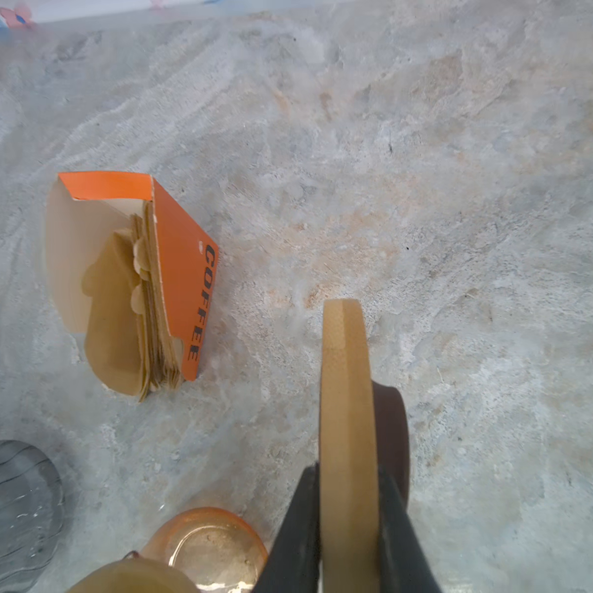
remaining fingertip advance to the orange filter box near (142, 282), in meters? 0.125 m
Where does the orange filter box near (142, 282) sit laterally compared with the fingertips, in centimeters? Left by 12.2 cm
